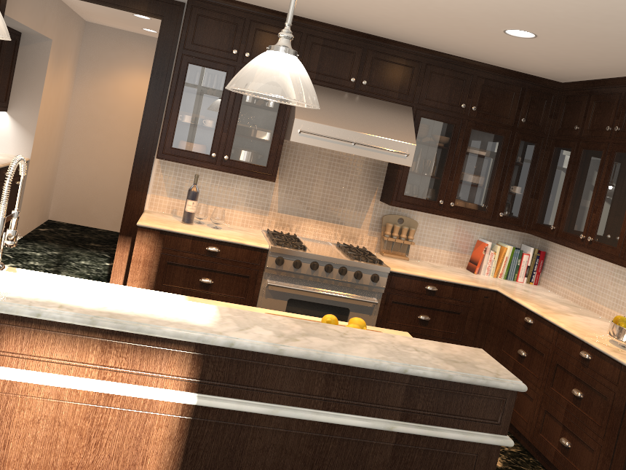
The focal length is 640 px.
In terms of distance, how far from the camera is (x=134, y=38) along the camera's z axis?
319 inches

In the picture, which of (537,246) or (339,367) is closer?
(339,367)

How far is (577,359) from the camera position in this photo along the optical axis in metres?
3.96

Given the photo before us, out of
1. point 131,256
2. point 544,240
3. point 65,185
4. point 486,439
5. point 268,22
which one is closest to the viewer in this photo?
point 486,439

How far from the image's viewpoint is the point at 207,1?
4.56 meters

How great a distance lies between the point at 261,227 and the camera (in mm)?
5229

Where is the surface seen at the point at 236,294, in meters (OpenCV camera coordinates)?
(-0.55, 0.43, 4.68)

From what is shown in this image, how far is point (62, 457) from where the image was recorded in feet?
6.23

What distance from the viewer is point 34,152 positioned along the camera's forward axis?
22.3 feet

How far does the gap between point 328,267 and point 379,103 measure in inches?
51.8

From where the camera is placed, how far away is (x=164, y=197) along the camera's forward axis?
16.6 ft

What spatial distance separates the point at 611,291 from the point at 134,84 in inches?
242

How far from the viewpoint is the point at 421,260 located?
5.52 meters

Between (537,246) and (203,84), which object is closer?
(203,84)

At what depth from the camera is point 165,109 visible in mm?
4648

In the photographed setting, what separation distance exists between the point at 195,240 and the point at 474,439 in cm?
287

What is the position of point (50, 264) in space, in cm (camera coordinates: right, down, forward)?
(-256, 28, 629)

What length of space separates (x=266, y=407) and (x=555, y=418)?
2777mm

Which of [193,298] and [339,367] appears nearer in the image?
[339,367]

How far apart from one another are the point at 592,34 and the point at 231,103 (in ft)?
8.16

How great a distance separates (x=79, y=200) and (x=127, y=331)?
23.0 ft

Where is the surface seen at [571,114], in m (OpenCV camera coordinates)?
(2.02, -0.94, 4.99)

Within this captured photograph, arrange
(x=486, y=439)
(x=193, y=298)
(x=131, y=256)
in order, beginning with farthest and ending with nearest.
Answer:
(x=131, y=256) → (x=193, y=298) → (x=486, y=439)
